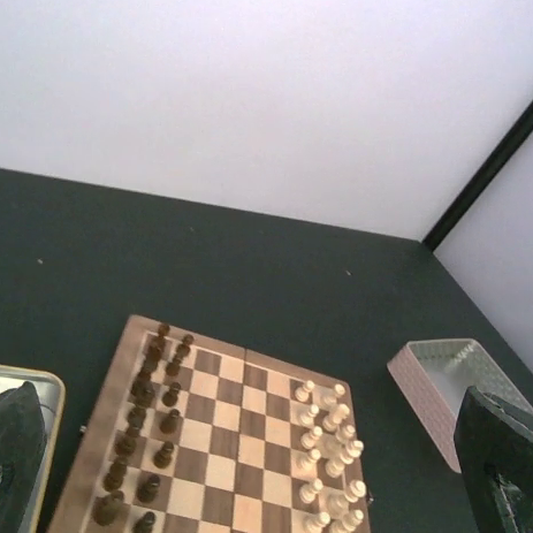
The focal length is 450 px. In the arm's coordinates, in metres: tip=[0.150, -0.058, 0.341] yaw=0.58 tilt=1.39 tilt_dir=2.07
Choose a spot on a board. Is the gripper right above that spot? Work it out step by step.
Board: pixel (233, 478)
Going straight down, the gripper lands: below the image
Error right in the image ≈ 0.112 m
Error up in the image ≈ 0.158 m
Image right, in the arm's axes = (cos(yaw), sin(yaw)) = (cos(0.58), sin(0.58)) = (0.836, 0.548)
Image up, in the arm's axes = (-sin(yaw), cos(yaw)) = (-0.548, 0.836)
Move = error right × image right + error up × image up = 0.112 × (0.836, 0.548) + 0.158 × (-0.548, 0.836) = (0.007, 0.193) m
Target = tip + move = (0.150, -0.058) + (0.007, 0.193) = (0.157, 0.135) m
Distance to move = √(0.007² + 0.193²) = 0.193 m
Lined up (within 0.02 m)? 0.193 ≥ 0.02, so no
